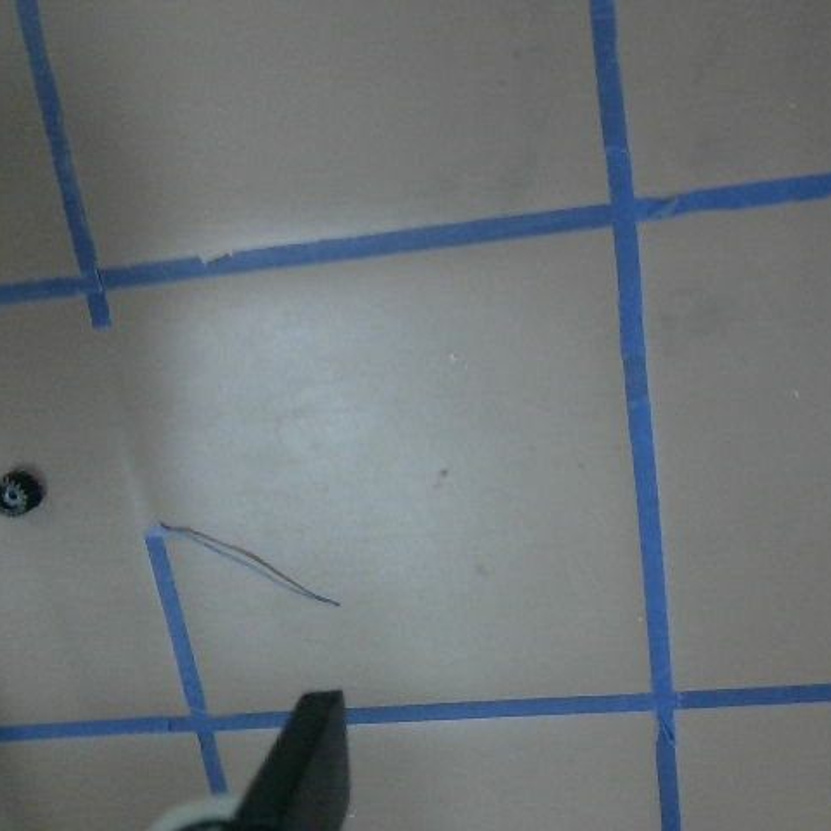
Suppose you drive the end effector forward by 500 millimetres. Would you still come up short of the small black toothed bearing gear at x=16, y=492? No.
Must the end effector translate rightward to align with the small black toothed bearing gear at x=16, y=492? No.
